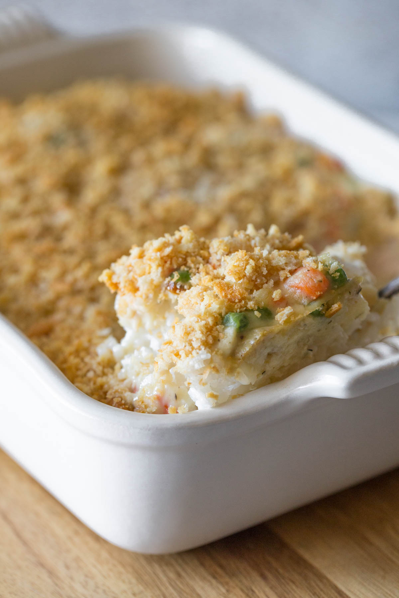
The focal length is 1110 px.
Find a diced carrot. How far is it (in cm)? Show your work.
Pixel: (307, 284)
Opposite edges: (282, 284), (330, 283)
Span in pixels = √((330 - 282)² + (284 - 283)²) = 48 px
Real span ≈ 1.5 cm
Distance = focal length × real span / span in pixels = 1110 × 1.5 / 48 = 34.7 cm
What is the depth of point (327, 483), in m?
0.376
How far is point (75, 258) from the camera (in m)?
0.466
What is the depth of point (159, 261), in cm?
36.8
